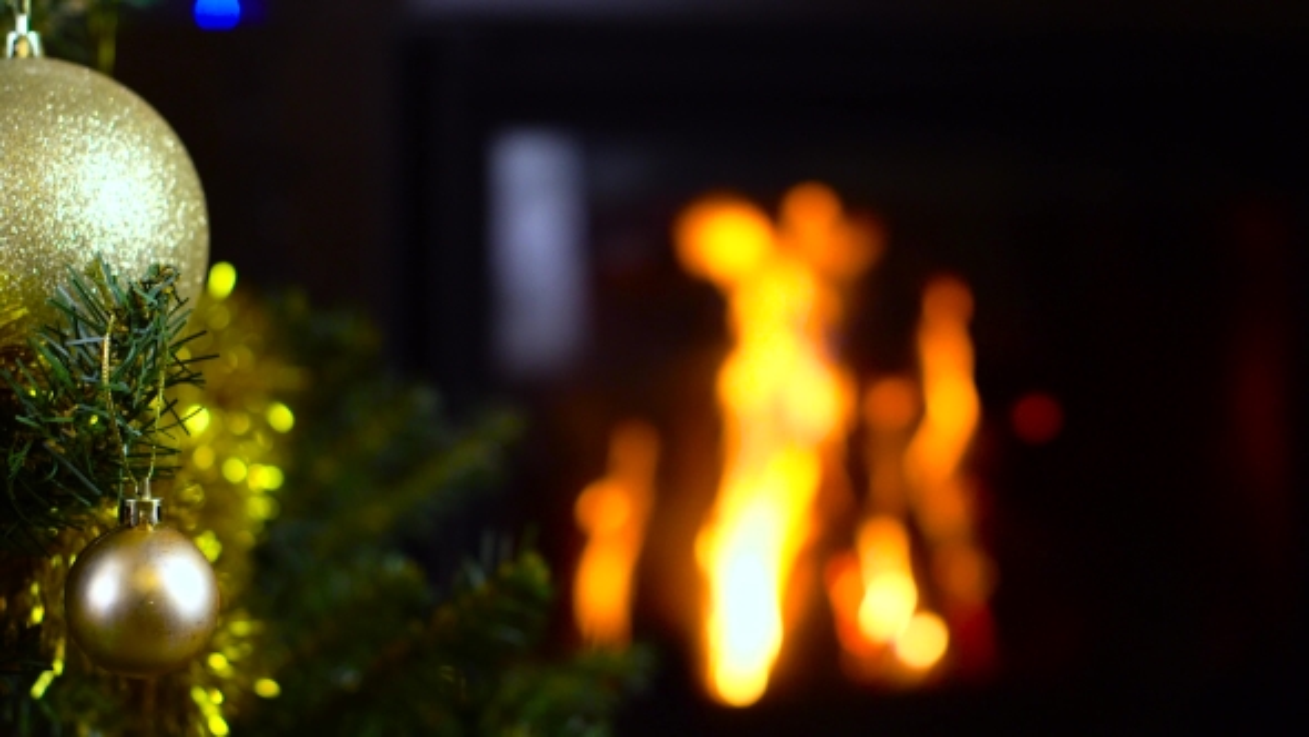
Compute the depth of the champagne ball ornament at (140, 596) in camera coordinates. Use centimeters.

53.3

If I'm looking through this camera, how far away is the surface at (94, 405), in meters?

0.539

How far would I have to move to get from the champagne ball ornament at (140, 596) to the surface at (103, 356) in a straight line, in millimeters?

63

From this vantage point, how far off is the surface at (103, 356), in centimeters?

53.6

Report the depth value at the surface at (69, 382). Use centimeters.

53.5

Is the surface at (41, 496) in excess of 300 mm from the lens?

Yes

